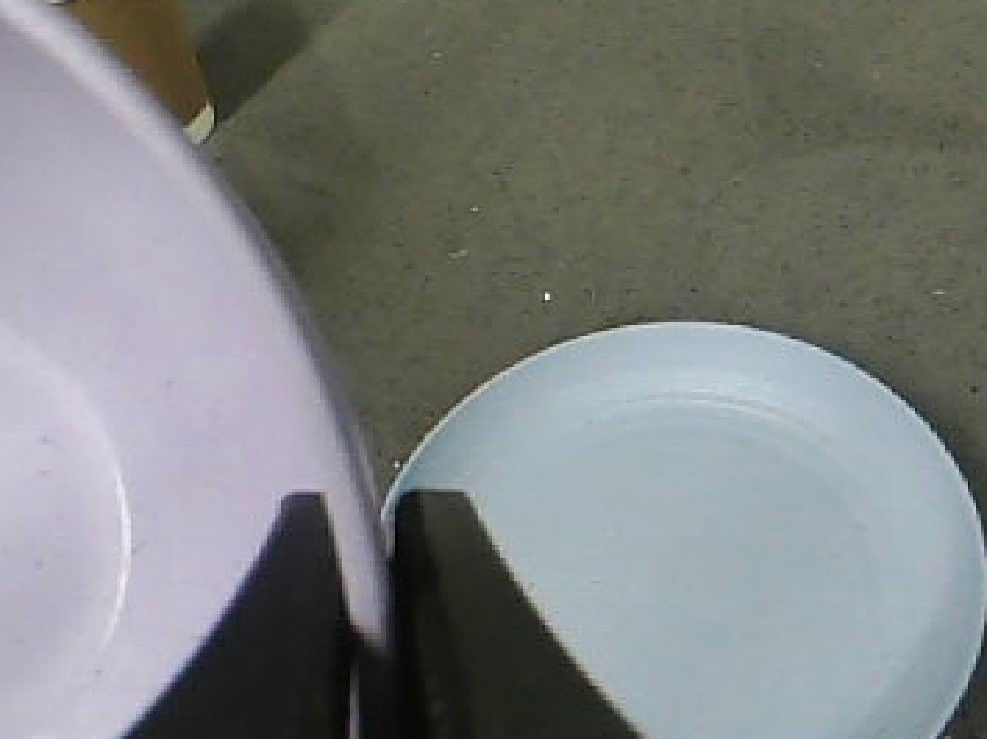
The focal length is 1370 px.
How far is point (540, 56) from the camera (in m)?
0.788
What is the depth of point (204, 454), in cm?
15.4
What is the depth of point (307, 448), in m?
0.134
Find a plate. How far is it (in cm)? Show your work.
Position in the image: (735, 526)
Edges: (537, 356), (943, 723)
Span in the image = sqrt((943 - 537)^2 + (723 - 356)^2) = 547 px
True span ≈ 21.3 cm
Distance from the camera = focal length * true span / span in the image = 1370 * 21.3 / 547 = 53.3 cm
